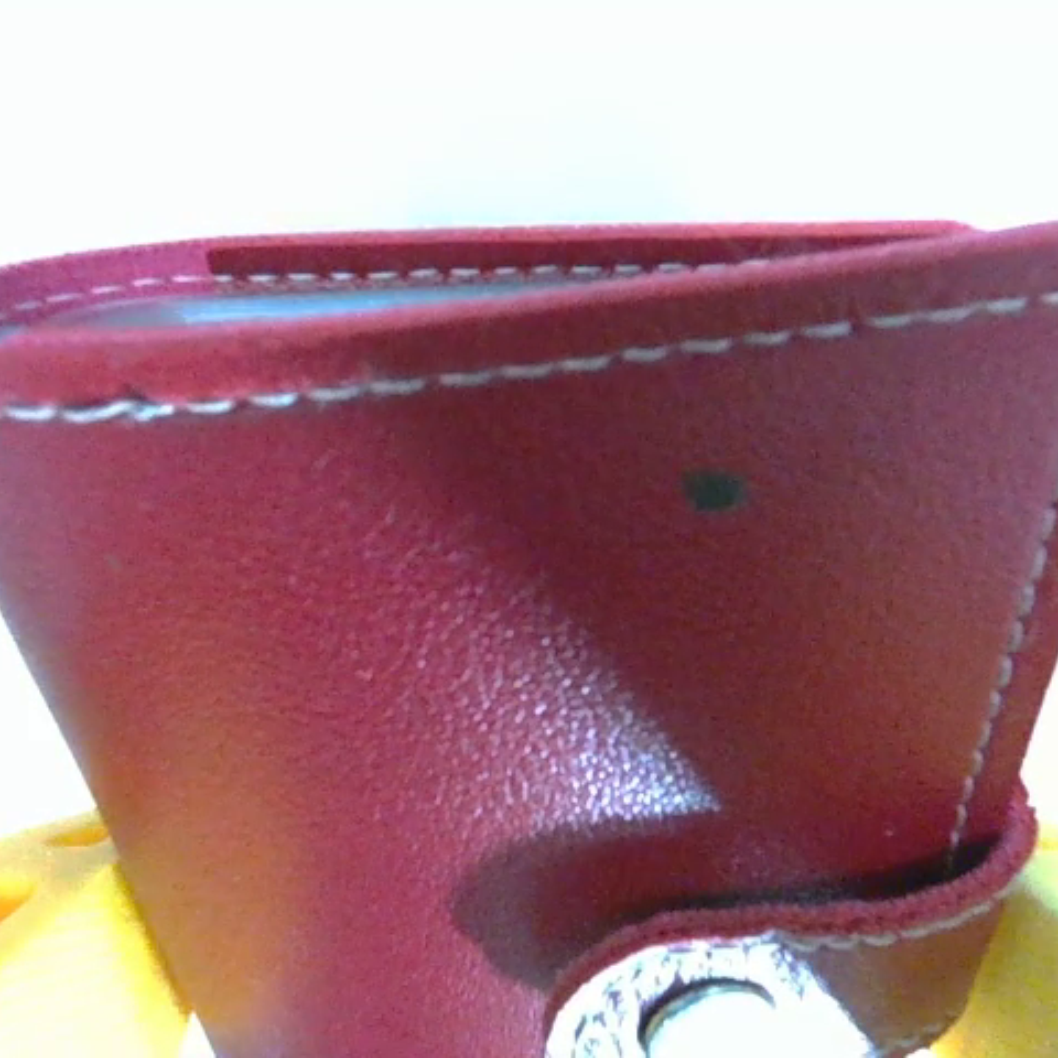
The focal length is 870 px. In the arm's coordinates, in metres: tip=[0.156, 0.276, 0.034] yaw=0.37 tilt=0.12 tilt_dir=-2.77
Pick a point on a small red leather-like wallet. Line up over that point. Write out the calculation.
Small red leather-like wallet: pixel (505, 618)
Spot straight below the gripper: (557, 838)
Gap right in the picture ≈ -0.001 m
Gap up in the picture ≈ 0.042 m
Picture right, in the arm's axes = (cos(yaw), sin(yaw)) = (cos(0.37), sin(0.37)) = (0.932, 0.362)
Picture up, in the arm's axes = (-sin(yaw), cos(yaw)) = (-0.362, 0.932)
Move = gap right × picture right + gap up × picture up = -0.001 × (0.932, 0.362) + 0.042 × (-0.362, 0.932) = (-0.016, 0.039) m
Target = tip + move = (0.156, 0.276) + (-0.016, 0.039) = (0.140, 0.315) m
Length of the move = √((-0.016)² + 0.039²) = 0.042 m
Lined up to begin with (within 0.02 m)? 0.042 ≥ 0.02, so no
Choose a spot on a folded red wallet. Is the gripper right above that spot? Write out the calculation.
Folded red wallet: pixel (552, 618)
Spot straight below the gripper: (557, 838)
Gap right in the picture ≈ 0.002 m
Gap up in the picture ≈ 0.042 m
Picture right, in the arm's axes = (cos(yaw), sin(yaw)) = (cos(0.37), sin(0.37)) = (0.932, 0.362)
Picture up, in the arm's axes = (-sin(yaw), cos(yaw)) = (-0.362, 0.932)
Move = gap right × picture right + gap up × picture up = 0.002 × (0.932, 0.362) + 0.042 × (-0.362, 0.932) = (-0.013, 0.040) m
Target = tip + move = (0.156, 0.276) + (-0.013, 0.040) = (0.143, 0.316) m
Length of the move = √((-0.013)² + 0.040²) = 0.042 m
Lined up (within 0.02 m)? 0.042 ≥ 0.02, so no
